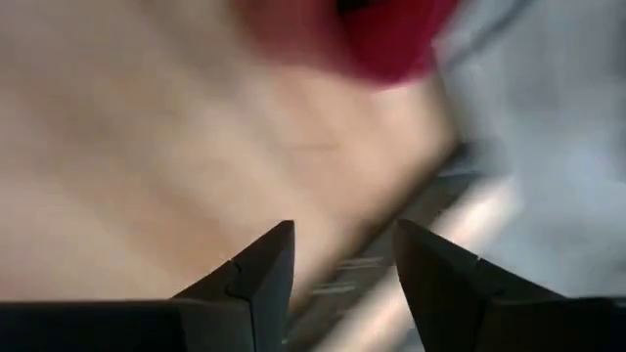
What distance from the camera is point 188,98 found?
22.7cm

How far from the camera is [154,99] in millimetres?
217

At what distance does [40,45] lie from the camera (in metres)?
0.18

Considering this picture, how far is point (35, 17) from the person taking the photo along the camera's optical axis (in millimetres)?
176

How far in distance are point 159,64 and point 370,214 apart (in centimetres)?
24.9

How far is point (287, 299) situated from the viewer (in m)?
0.09

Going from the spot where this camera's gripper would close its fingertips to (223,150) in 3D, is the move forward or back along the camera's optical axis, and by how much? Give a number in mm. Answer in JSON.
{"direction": "forward", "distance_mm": 143}

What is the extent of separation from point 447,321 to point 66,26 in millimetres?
241

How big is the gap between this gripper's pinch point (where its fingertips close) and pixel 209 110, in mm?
172

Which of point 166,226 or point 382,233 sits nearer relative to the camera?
point 166,226

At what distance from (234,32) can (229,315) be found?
22.4 centimetres

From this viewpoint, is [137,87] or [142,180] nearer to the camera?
[137,87]

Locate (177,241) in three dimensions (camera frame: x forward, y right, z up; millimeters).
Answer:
(258, -117, -54)

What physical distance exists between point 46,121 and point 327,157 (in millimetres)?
208

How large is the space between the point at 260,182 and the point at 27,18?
0.18 meters

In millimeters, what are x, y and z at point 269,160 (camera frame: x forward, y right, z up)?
(274, -43, 13)

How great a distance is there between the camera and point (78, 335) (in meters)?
0.04

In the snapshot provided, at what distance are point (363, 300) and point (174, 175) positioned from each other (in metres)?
0.26

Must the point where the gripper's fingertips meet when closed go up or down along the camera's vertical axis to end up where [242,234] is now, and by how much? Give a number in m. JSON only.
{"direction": "down", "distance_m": 0.034}

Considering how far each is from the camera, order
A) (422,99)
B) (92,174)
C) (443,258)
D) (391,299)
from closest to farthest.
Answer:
(443,258)
(92,174)
(422,99)
(391,299)

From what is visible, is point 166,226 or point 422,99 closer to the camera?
point 166,226

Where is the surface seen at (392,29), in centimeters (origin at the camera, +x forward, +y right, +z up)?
(14.9, 3.4, 6.9)

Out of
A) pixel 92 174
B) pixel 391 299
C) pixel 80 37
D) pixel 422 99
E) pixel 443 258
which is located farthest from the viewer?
pixel 391 299

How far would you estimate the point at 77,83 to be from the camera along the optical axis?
194mm

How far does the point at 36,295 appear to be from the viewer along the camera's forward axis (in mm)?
221

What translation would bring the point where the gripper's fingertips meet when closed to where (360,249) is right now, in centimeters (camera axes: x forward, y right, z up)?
(25.5, 3.6, -6.7)

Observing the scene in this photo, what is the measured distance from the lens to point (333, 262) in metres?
0.35
